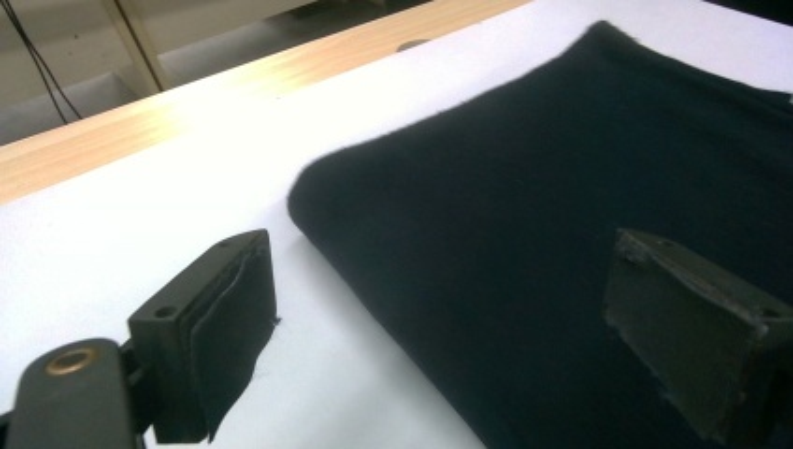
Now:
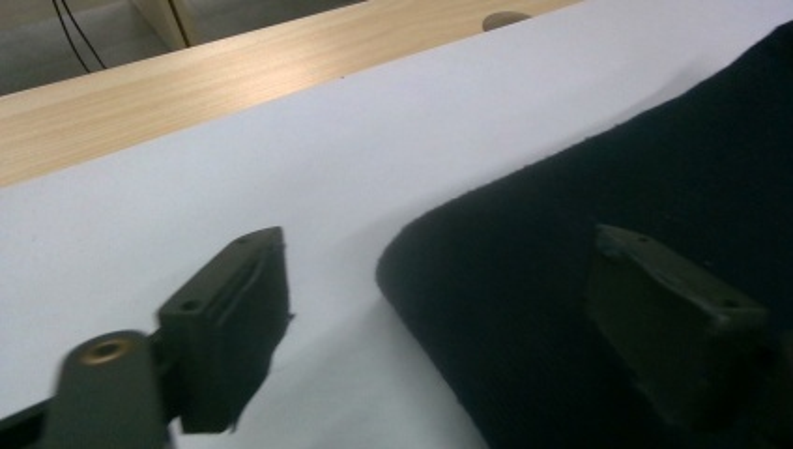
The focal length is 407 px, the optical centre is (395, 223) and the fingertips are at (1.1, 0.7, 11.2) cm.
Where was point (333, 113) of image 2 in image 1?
[271, 122]
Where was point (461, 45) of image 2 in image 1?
[376, 64]
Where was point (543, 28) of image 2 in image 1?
[440, 46]
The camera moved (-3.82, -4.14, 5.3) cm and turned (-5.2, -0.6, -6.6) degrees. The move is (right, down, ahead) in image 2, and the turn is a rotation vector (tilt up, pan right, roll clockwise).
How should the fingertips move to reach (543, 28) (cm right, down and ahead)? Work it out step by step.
In image 1: (440, 46)
Lens distortion: small
With the camera's turn undone = (440, 46) rotated by (5.2, 0.6, 6.6) degrees = (470, 7)
Disparity in x = 470 - 543 = -73 px
Pixels from centre = 470 - 395 = 75 px
Depth = (focal length * move right - pixels from centre * move ahead) / disparity = (407 * (-3.82) - 75 * 5.3) / (-73) = (-1554.74 - 397.5) / (-73) = -1952.24 / (-73) = 26.7 cm
Right of the camera = (x - centre x) * depth / focal length = (543 - 395) * 26.7 / 407 = 9.7 cm
Down from the camera = (y - centre y) * depth / focal length = (28 - 223) * 26.7 / 407 = -12.8 cm
From the fingertips = (right, down, depth) - fingertips = (9.7, -12.8, 26.7) - (1.1, 0.7, 11.2) = (8.6, -13.5, 15.5) cm
Would the fingertips close on that exact spot? no
